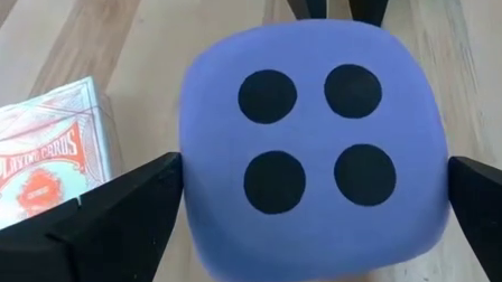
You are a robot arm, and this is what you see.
For the purple die, the width is 3.0 inches.
The estimated distance from the red-backed card pack near (37, 168) to the purple die near (310, 151) is 5.8 inches.
Relative to the camera, the purple die sits at a depth of 4.0 inches.
Measured from the camera, the red-backed card pack is 6.9 inches away.
